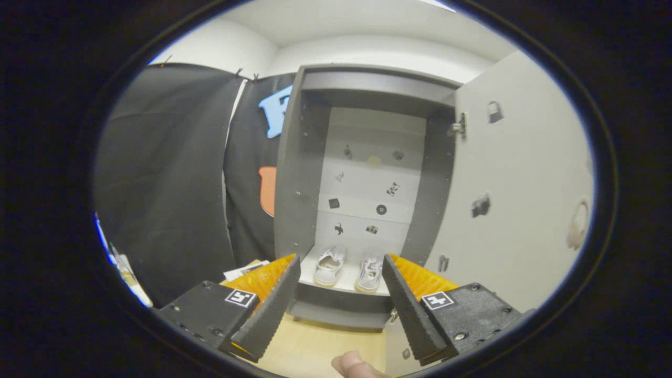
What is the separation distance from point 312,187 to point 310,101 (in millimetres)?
315

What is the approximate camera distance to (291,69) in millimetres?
749

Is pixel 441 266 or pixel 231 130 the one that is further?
pixel 231 130

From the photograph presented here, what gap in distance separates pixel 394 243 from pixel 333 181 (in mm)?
360

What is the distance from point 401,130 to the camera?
0.559m

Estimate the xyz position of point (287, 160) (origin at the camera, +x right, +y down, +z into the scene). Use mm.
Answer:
(-122, -80, 367)

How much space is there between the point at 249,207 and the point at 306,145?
65.8 cm

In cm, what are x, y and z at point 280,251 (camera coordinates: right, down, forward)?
(-15.0, 17.1, 37.3)

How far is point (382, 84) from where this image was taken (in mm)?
302

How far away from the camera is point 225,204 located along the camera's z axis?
35.07 inches

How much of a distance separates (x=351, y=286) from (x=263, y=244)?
69.1 cm

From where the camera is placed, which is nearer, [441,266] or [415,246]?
[441,266]

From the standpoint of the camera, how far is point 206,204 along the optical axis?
29.70 inches

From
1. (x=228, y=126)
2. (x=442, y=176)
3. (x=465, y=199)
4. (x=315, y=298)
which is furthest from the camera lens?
(x=228, y=126)

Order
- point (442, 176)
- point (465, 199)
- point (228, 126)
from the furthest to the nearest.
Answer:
point (228, 126) → point (442, 176) → point (465, 199)

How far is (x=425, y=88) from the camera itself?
0.285m

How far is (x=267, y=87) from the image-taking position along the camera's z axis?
0.792 m

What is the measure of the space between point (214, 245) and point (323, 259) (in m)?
0.839

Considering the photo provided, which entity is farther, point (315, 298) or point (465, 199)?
point (315, 298)

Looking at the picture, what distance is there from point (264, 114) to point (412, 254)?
1060 mm

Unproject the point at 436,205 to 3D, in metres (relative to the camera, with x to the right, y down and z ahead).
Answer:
(0.245, 0.043, 0.387)

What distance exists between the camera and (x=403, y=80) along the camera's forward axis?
290 millimetres

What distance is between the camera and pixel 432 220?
0.393 meters
